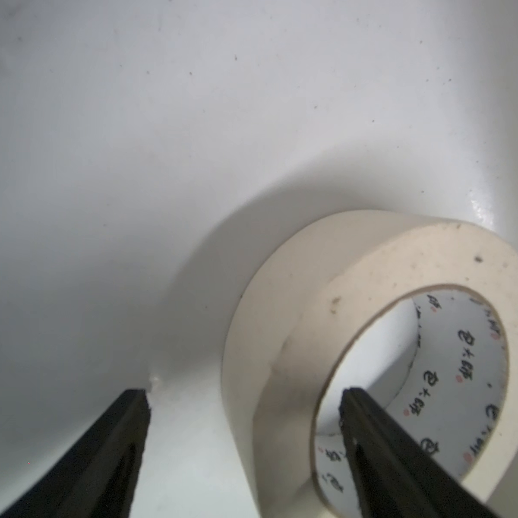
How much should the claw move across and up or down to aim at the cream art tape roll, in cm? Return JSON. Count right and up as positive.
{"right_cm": 2.4, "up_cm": 3.8}
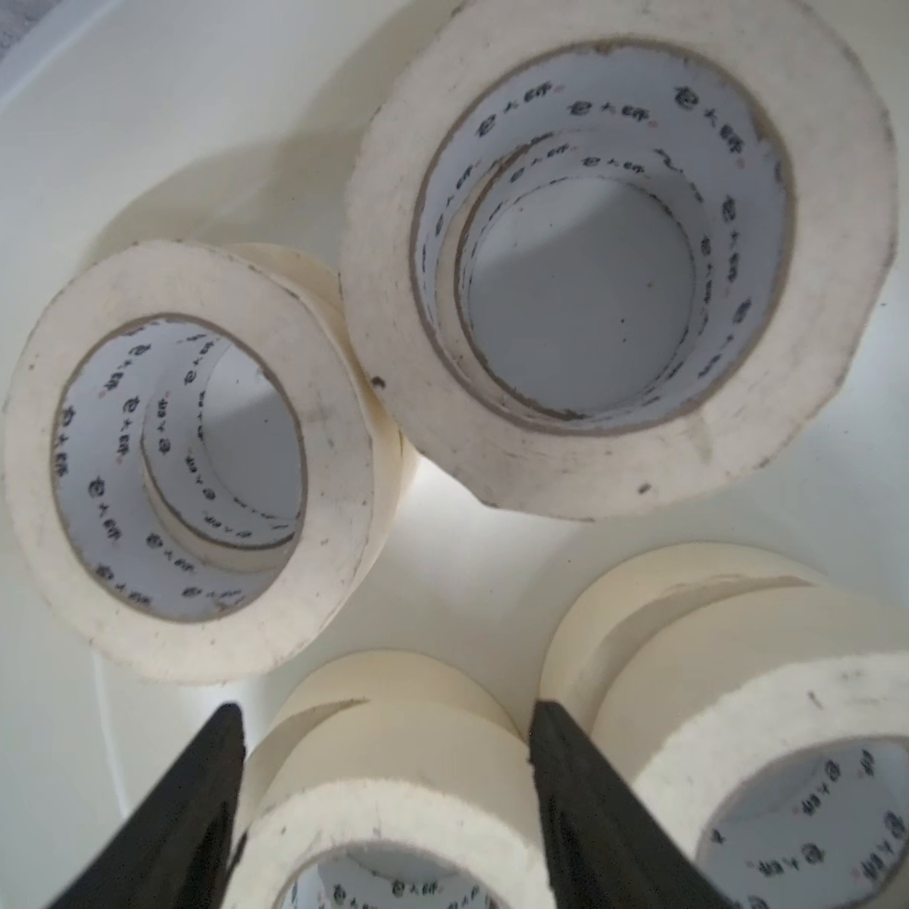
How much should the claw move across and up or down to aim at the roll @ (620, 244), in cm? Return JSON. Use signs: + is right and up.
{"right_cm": 7.9, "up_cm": 6.7}
